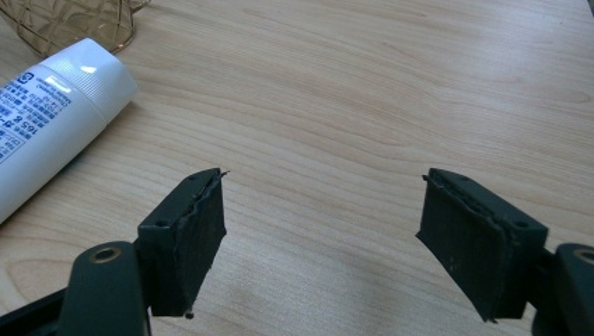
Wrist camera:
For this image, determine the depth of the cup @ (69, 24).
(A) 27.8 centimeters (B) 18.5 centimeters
(B)
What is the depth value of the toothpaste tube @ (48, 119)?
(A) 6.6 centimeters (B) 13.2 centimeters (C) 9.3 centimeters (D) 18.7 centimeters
(B)
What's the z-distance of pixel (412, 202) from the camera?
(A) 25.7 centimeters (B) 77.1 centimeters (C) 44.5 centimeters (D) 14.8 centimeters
(D)
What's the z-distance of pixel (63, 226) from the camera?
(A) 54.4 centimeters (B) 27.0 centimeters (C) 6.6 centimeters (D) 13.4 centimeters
(D)
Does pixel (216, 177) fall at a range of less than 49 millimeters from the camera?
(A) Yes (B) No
(B)
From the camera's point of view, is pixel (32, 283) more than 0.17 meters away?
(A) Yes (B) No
(B)
